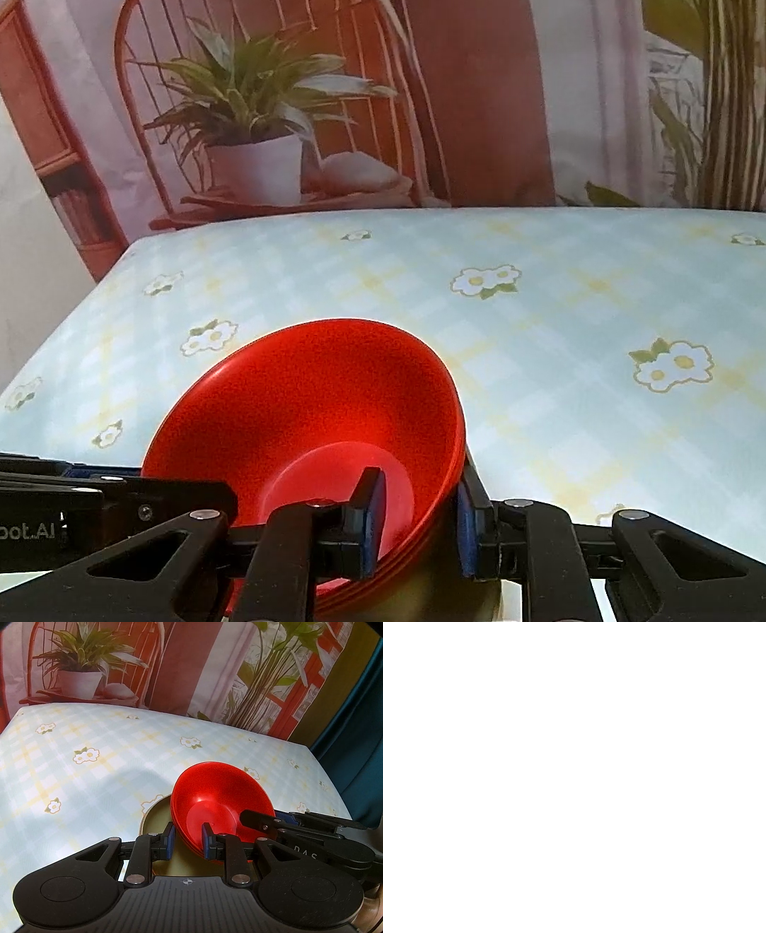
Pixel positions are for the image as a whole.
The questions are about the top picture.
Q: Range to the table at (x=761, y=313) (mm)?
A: 257mm
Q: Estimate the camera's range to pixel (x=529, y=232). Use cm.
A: 39.1cm
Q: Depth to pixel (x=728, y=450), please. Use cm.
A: 19.8cm
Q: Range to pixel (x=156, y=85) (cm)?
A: 58.3cm
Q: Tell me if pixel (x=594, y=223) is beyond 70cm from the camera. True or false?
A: false
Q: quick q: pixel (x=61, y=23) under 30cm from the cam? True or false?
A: false
